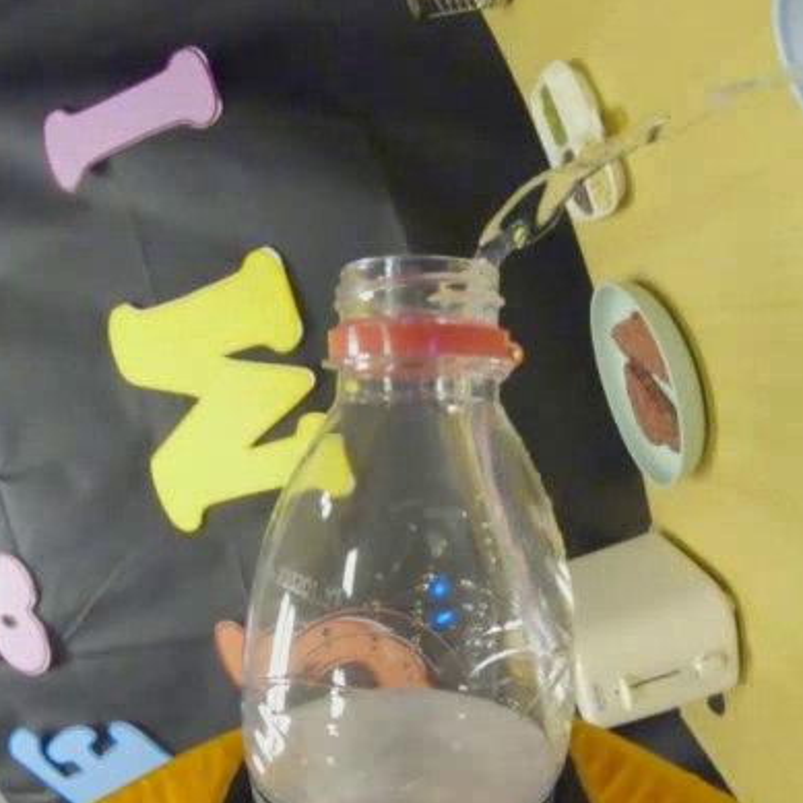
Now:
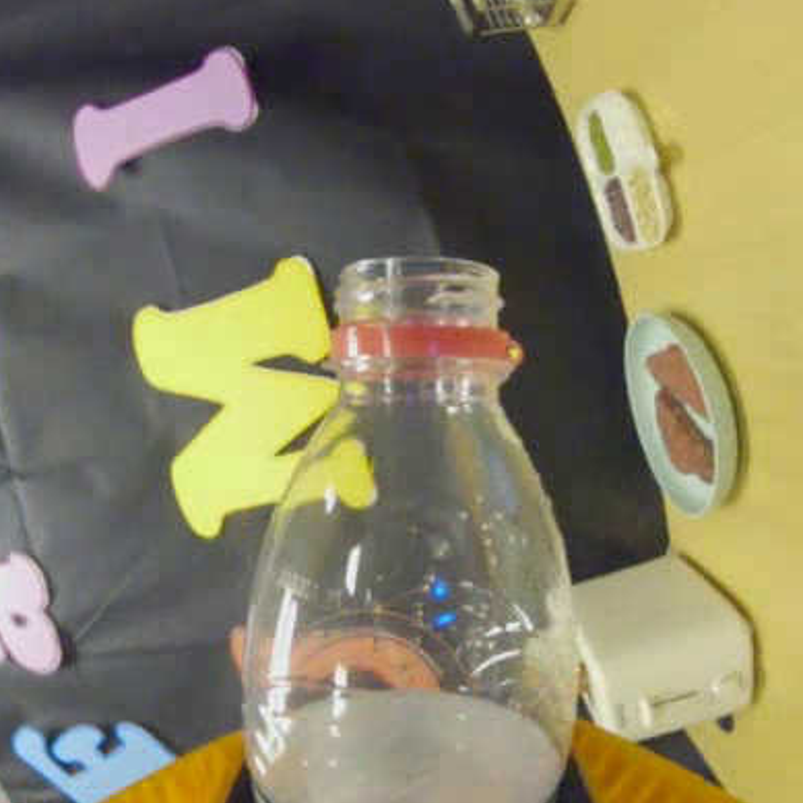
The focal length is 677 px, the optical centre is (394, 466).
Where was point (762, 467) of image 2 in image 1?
[729, 430]
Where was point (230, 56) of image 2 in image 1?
[193, 55]
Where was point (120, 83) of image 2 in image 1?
[89, 88]
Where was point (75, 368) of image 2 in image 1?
[54, 368]
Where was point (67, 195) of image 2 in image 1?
[40, 198]
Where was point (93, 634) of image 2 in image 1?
[81, 633]
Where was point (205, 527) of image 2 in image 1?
[186, 521]
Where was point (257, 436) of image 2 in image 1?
[233, 428]
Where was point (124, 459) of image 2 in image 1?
[105, 456]
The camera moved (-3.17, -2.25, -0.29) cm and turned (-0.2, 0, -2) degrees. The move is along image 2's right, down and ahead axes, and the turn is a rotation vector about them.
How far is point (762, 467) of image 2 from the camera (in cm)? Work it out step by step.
In image 1: (729, 430)
Lens distortion: too large to triangulate
Depth ≈ 48.5 cm
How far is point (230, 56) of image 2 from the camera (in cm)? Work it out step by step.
In image 1: (193, 55)
Lens distortion: too large to triangulate
Depth ≈ 76.3 cm
